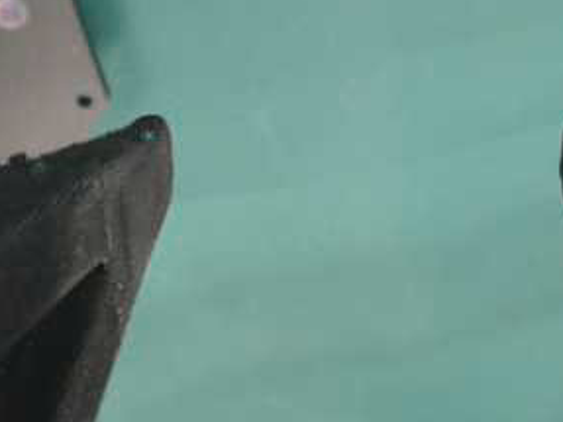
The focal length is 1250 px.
> The point at (x=203, y=344) is how far from the camera?
0.497 m
> Guess how far the point at (x=67, y=65) is from the lens.
0.409 m
> Where along the depth axis is the point at (x=189, y=187), counting from the camera?
0.456 m
> Estimate the distance between the camera and the point at (x=18, y=152).
0.420 m
> How far away does the point at (x=87, y=85) sit from the point where this was shot?
0.414 m
> What's the camera depth reading for the point at (x=328, y=181)?
0.456 m
> Estimate how far from the lens the point at (x=562, y=136) is.
0.447 m
> What is the distance between the point at (x=562, y=136) and the point at (x=67, y=65), measured point to point?
0.176 m
